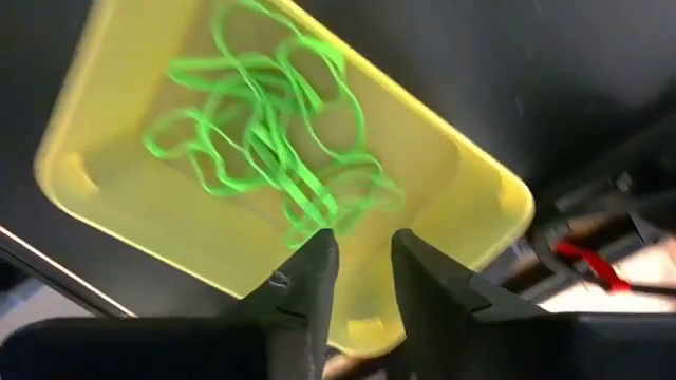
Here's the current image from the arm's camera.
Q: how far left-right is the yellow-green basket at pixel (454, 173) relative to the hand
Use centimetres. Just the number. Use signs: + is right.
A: +6.1
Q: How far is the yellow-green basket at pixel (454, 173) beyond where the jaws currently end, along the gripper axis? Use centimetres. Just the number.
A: 10.2
